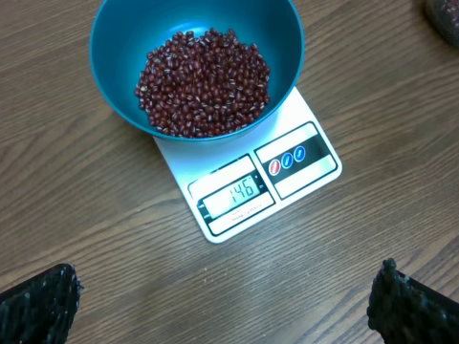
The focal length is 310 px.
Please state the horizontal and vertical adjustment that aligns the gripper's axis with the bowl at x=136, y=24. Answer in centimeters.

8.4 to the left, then 7.0 up

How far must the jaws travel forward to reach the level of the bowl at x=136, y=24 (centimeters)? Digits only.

24.1

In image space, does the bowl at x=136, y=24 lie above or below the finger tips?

above

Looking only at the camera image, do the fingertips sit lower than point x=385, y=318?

no

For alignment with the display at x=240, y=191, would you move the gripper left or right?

right

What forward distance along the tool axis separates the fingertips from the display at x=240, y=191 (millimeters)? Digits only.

190

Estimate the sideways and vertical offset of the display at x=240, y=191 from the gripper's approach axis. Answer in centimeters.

1.1 to the right, then 7.6 down

